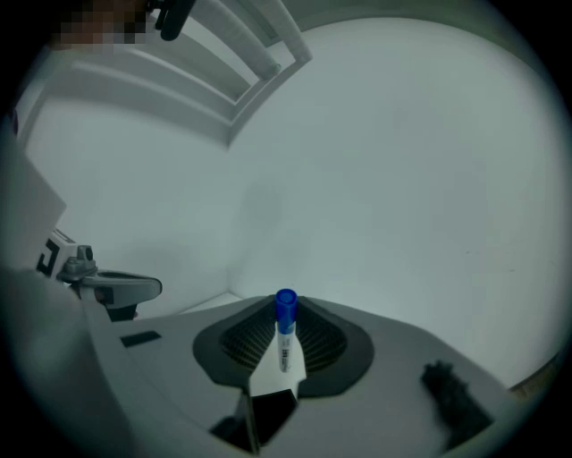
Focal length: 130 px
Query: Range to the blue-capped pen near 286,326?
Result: Depth: 3.8 inches.
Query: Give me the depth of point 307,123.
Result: Around 18.1 inches.
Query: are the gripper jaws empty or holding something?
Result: They're holding something between them.
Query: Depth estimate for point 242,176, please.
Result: Approximately 24.8 inches.
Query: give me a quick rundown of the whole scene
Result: Wide-angle view from a gripper with dark ribbed fingers, with a blue-and-white marker or pen between them. Behind it is a mostly bare, pale white surface, with light-coloured slats or bars at the upper left. There's a grey lever-like part on the left and a pixelated patch in the top left corner.
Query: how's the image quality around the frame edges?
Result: Dark vignetting, fisheye distortion
